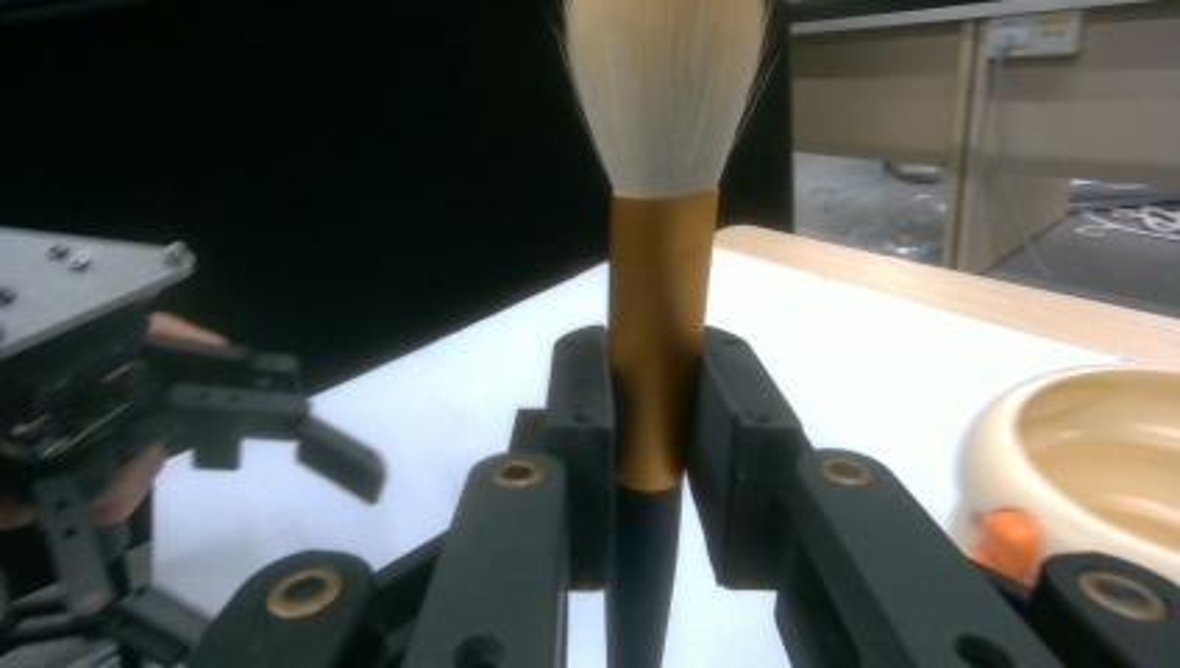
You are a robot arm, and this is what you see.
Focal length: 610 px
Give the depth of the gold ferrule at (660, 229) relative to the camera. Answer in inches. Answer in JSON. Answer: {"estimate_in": 3.3}
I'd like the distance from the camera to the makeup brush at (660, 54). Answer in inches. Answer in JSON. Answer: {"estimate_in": 2.9}
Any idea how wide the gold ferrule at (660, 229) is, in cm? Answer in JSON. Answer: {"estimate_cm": 1.4}
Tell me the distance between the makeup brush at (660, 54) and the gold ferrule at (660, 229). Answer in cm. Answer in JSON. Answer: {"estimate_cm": 2.2}
